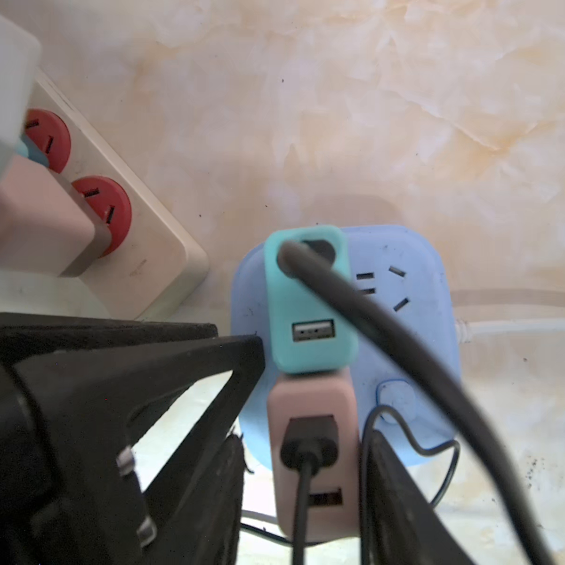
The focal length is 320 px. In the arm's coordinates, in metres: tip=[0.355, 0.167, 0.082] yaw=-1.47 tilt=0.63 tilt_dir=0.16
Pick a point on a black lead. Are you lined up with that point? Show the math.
Black lead: at (302, 498)
Spot straight below the gripper: (305, 452)
Gap right in the picture: about 0.001 m
Gap up in the picture: about -0.002 m
Picture right, in the arm's axes = (cos(yaw), sin(yaw)) = (cos(-1.47), sin(-1.47)) = (0.101, -0.995)
Picture up, in the arm's axes = (-sin(yaw), cos(yaw)) = (0.995, 0.101)
Move = gap right * picture right + gap up * picture up = 0.001 * (0.101, -0.995) + (-0.002) * (0.995, 0.101) = (-0.002, -0.001) m
New position = tip + move = (0.355, 0.167) + (-0.002, -0.001) = (0.353, 0.166) m
Distance to move = sqrt((-0.002)^2 + (-0.001)^2) = 0.002 m
Lined up (within 0.02 m)? 0.002 < 0.02, so yes
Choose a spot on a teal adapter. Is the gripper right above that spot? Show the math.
Teal adapter: at (283, 303)
Spot straight below the gripper: (305, 452)
Gap right in the picture: about -0.006 m
Gap up in the picture: about 0.042 m
Picture right, in the arm's axes = (cos(yaw), sin(yaw)) = (cos(-1.47), sin(-1.47)) = (0.101, -0.995)
Picture up, in the arm's axes = (-sin(yaw), cos(yaw)) = (0.995, 0.101)
Move = gap right * picture right + gap up * picture up = -0.006 * (0.101, -0.995) + 0.042 * (0.995, 0.101) = (0.041, 0.010) m
New position = tip + move = (0.355, 0.167) + (0.041, 0.010) = (0.396, 0.177) m
Distance to move = sqrt(0.041^2 + 0.010^2) = 0.042 m
Lined up (within 0.02 m)? 0.042 >= 0.02, so no
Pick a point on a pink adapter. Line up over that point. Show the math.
Pink adapter: at (313, 395)
Spot straight below the gripper: (305, 452)
Gap right in the picture: about 0.003 m
Gap up in the picture: about 0.017 m
Picture right, in the arm's axes = (cos(yaw), sin(yaw)) = (cos(-1.47), sin(-1.47)) = (0.101, -0.995)
Picture up, in the arm's axes = (-sin(yaw), cos(yaw)) = (0.995, 0.101)
Move = gap right * picture right + gap up * picture up = 0.003 * (0.101, -0.995) + 0.017 * (0.995, 0.101) = (0.017, -0.001) m
New position = tip + move = (0.355, 0.167) + (0.017, -0.001) = (0.372, 0.166) m
Distance to move = sqrt(0.017^2 + (-0.001)^2) = 0.017 m
Lined up before the move (within 0.02 m)? 0.017 < 0.02, so yes
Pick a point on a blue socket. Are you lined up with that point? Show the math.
Blue socket: at (430, 312)
Spot straight below the gripper: (305, 452)
Gap right in the picture: about 0.053 m
Gap up in the picture: about 0.042 m
Picture right, in the arm's axes = (cos(yaw), sin(yaw)) = (cos(-1.47), sin(-1.47)) = (0.101, -0.995)
Picture up, in the arm's axes = (-sin(yaw), cos(yaw)) = (0.995, 0.101)
Move = gap right * picture right + gap up * picture up = 0.053 * (0.101, -0.995) + 0.042 * (0.995, 0.101) = (0.047, -0.048) m
New position = tip + move = (0.355, 0.167) + (0.047, -0.048) = (0.402, 0.119) m
Distance to move = sqrt(0.047^2 + (-0.048)^2) = 0.067 m
Lined up (within 0.02 m)? 0.067 >= 0.02, so no
